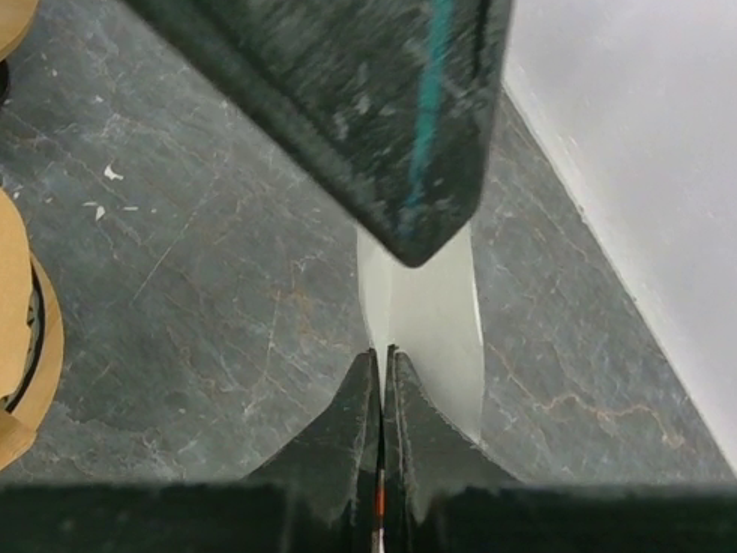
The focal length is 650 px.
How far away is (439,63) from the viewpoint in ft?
0.22

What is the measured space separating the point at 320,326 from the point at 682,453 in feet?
1.33

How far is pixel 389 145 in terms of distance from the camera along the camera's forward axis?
7.0 cm

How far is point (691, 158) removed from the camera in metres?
0.54

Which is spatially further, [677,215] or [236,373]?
[677,215]

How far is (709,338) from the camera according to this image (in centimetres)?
61.8

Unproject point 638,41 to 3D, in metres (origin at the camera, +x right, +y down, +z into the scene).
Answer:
(0.220, -0.191, 0.522)

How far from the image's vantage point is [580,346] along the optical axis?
0.57m

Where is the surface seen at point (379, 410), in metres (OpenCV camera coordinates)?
(0.002, 0.023, 0.111)

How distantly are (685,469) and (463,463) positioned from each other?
62.7 cm

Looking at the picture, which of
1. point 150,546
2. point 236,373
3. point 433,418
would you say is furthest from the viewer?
point 236,373

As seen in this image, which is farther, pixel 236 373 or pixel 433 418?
pixel 236 373

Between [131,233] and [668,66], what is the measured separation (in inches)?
16.86

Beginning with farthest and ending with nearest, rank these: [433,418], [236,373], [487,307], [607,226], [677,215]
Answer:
[607,226], [677,215], [487,307], [236,373], [433,418]

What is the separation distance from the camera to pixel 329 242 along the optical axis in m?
0.45

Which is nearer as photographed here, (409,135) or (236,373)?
(409,135)

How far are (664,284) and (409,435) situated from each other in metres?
0.60

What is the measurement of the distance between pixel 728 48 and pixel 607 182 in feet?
0.51

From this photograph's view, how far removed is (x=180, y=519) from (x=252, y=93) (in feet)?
0.13

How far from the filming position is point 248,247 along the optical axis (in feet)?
1.38

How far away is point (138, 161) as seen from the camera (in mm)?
394

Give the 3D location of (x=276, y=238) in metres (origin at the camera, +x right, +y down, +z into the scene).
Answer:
(-0.060, -0.025, 0.432)

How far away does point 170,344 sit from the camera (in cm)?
37.9
